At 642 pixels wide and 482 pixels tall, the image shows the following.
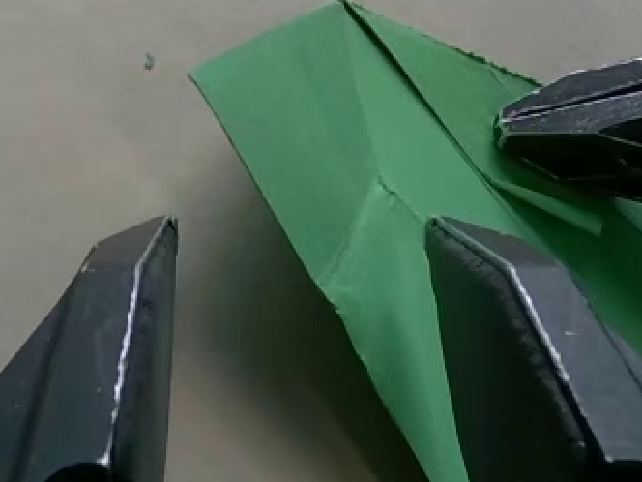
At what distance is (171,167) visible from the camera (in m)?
0.11

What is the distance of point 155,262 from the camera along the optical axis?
0.08m

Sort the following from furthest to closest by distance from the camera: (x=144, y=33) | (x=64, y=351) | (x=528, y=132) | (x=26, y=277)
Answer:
(x=528, y=132) > (x=144, y=33) > (x=26, y=277) > (x=64, y=351)

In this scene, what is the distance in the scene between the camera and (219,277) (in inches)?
4.37

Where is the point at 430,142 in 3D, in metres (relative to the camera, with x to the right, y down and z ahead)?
(0.020, -0.018, 0.142)

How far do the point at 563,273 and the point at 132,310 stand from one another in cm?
4.2

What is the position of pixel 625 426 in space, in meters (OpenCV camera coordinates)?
(0.024, 0.015, 0.064)

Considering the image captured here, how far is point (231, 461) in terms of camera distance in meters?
0.10

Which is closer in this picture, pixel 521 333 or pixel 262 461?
pixel 521 333

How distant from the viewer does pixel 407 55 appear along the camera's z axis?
145 millimetres

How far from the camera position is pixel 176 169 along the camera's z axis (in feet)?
0.37

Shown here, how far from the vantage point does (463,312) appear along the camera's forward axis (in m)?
0.09

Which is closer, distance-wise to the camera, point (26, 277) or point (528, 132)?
point (26, 277)

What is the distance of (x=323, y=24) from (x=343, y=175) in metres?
0.03

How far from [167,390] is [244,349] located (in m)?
0.03

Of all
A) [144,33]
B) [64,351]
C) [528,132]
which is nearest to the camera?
[64,351]

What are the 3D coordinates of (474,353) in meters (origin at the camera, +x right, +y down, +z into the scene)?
(0.016, 0.012, 0.084)

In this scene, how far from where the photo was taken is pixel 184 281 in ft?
0.35

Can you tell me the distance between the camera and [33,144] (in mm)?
100

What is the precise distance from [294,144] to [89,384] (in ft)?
0.20

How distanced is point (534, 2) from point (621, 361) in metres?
0.14

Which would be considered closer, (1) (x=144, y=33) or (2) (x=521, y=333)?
(2) (x=521, y=333)
